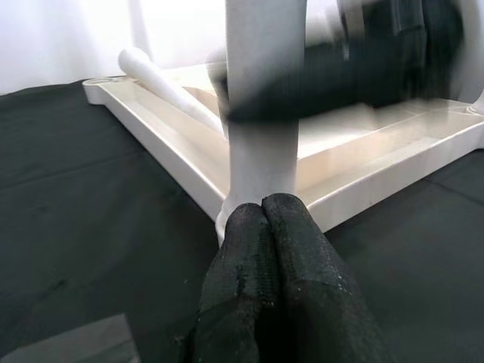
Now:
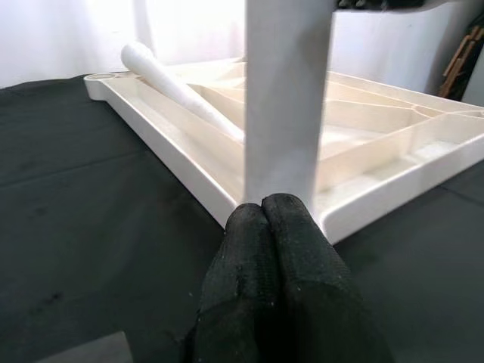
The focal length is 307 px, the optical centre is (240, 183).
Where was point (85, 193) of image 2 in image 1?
[85, 192]
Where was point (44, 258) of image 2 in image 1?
[48, 250]
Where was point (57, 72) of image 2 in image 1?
[56, 78]
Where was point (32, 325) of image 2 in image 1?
[39, 308]
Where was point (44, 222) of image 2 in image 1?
[48, 219]
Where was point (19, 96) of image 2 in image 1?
[20, 101]
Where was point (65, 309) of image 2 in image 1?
[68, 295]
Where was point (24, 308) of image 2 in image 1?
[31, 294]
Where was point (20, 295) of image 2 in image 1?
[27, 283]
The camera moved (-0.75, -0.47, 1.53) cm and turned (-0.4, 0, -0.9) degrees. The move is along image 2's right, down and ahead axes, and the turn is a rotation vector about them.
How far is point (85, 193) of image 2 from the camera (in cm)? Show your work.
In image 1: (85, 192)
Lens distortion: small
Corrected for the turn = (85, 192) rotated by (0.4, 0, 0.9) degrees = (85, 187)
Shift in y = 187 - 193 = -6 px, too small to triangulate
Depth ≈ 25.0 cm
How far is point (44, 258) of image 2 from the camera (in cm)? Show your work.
In image 1: (48, 250)
Lens distortion: small
Corrected for the turn = (48, 250) rotated by (0.4, 0, 0.9) degrees = (47, 245)
Shift in y = 245 - 258 = -13 px
Pixels from centre = 245 - 183 = 62 px
Depth = (focal length × move down - pixels from centre × move ahead) / shift = (307 × (-0.47) - 62 × 1.53) / (-13) = (-144.29 - 94.86) / (-13) = -239.15 / (-13) = 18.4 cm
